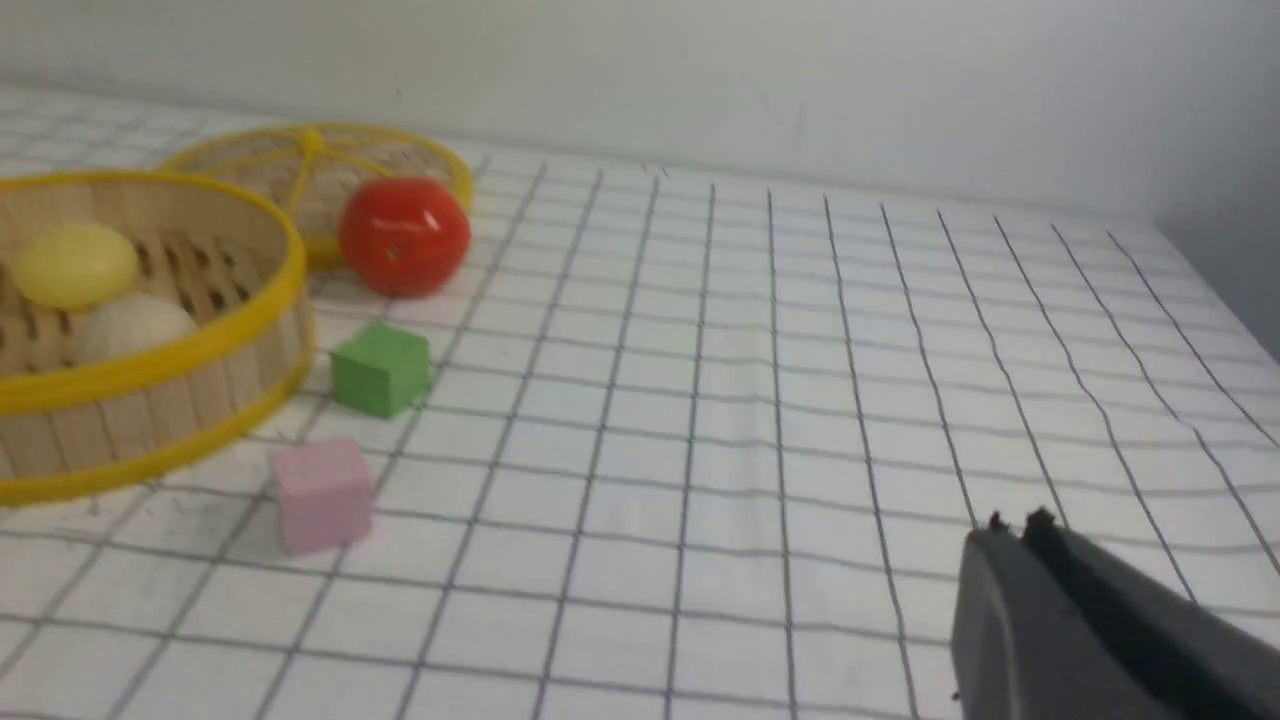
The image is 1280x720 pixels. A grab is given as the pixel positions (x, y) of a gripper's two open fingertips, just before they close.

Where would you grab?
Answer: [[252, 529], [392, 495]]

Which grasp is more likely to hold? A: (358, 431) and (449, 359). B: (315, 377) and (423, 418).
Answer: A

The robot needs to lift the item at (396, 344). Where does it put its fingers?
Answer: [[363, 437], [442, 352]]

